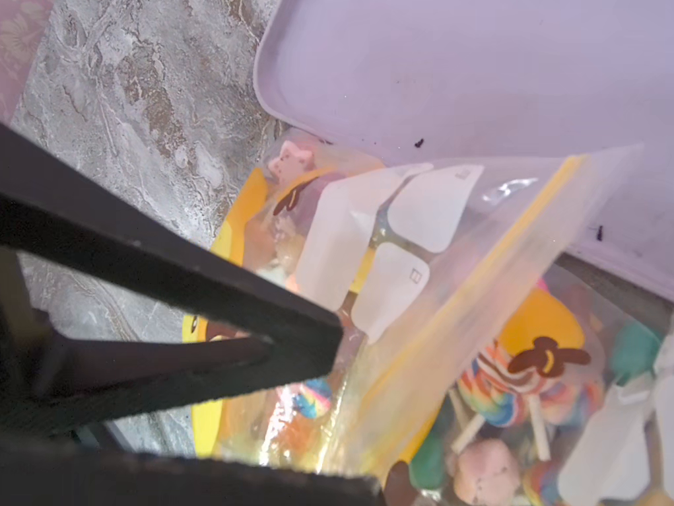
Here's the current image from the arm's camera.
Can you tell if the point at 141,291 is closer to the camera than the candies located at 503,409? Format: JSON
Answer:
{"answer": true}
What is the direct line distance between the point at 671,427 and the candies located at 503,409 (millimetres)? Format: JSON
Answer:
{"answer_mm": 52}
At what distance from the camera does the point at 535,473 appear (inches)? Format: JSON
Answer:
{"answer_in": 6}
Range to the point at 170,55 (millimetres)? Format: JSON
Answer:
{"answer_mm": 342}
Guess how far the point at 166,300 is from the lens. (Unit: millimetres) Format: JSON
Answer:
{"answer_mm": 80}
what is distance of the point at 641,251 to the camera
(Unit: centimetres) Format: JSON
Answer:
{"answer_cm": 16}
